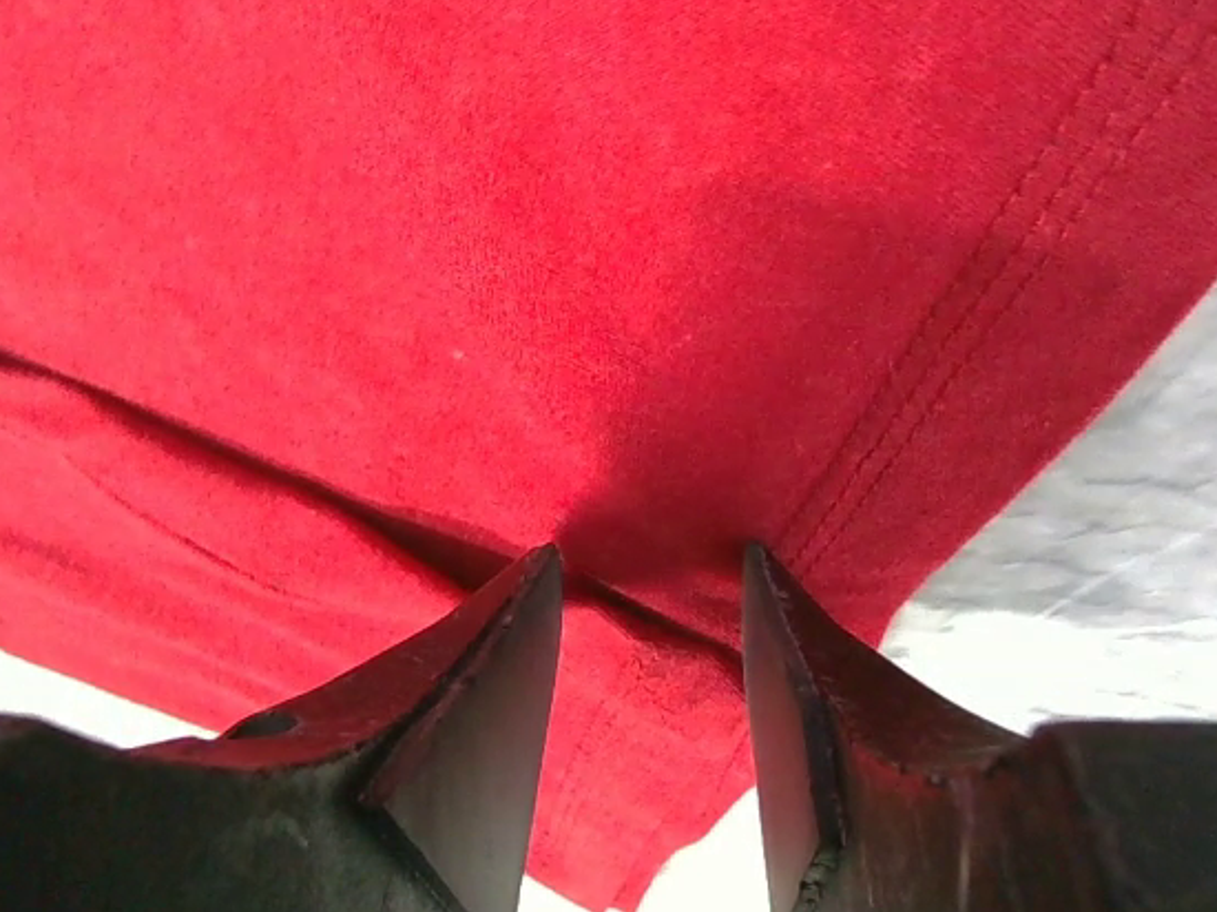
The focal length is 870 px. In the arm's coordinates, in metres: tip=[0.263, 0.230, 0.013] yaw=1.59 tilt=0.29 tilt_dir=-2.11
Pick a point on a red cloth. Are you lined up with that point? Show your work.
Red cloth: at (392, 260)
Where the gripper would land: (649, 564)
Error right in the picture ~ -0.035 m
Error up in the picture ~ 0.054 m
Picture right, in the arm's axes = (cos(yaw), sin(yaw)) = (cos(1.59), sin(1.59)) = (-0.019, 1.000)
Picture up, in the arm's axes = (-sin(yaw), cos(yaw)) = (-1.000, -0.019)
Move = error right * picture right + error up * picture up = -0.035 * (-0.019, 1.000) + 0.054 * (-1.000, -0.019) = (-0.053, -0.036) m
New position = tip + move = (0.263, 0.230) + (-0.053, -0.036) = (0.210, 0.194) m
Length of the move = sqrt((-0.053)**2 + (-0.036)**2) = 0.064 m
Lined up (within 0.02 m)? 0.064 >= 0.02, so no
